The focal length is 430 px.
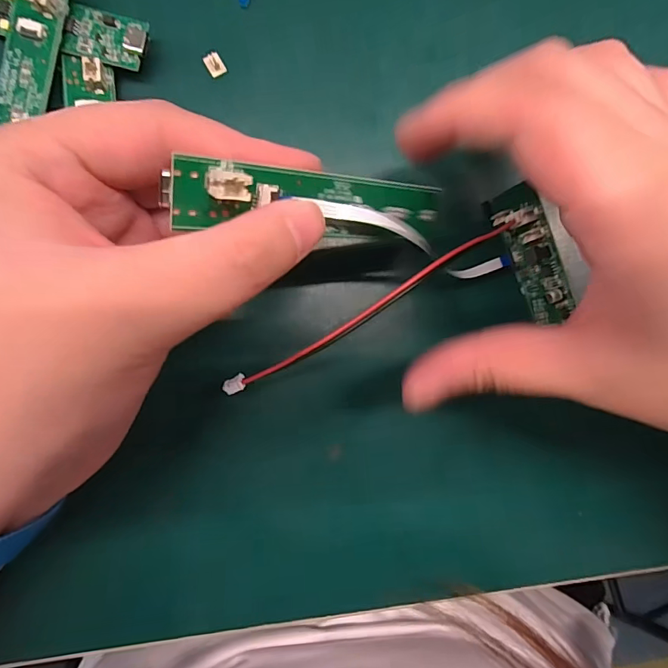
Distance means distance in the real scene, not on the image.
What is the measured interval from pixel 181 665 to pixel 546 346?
256 millimetres

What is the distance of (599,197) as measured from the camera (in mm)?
96

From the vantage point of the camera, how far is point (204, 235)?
3.76 inches

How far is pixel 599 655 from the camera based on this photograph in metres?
0.326

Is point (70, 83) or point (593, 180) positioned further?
point (70, 83)

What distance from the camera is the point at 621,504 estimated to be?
18.9 cm

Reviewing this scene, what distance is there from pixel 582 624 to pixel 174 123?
16.58 inches

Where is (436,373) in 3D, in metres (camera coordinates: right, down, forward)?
(0.031, 0.012, 0.132)

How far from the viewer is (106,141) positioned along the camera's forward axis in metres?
0.100

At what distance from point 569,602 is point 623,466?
22.8 cm

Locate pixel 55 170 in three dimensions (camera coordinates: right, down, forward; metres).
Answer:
(-0.061, -0.036, 0.095)

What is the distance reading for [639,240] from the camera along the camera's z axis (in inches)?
3.70

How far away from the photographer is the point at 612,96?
0.348ft

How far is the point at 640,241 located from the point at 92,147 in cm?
12.3

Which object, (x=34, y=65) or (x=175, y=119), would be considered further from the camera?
(x=34, y=65)

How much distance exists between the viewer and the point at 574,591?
0.368 m

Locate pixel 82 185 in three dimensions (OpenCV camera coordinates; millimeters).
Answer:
(-58, -34, 100)

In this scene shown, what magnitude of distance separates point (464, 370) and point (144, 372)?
0.088 meters

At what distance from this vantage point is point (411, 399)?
132mm

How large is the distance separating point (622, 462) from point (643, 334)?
11.3 cm

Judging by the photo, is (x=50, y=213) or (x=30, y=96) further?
(x=30, y=96)
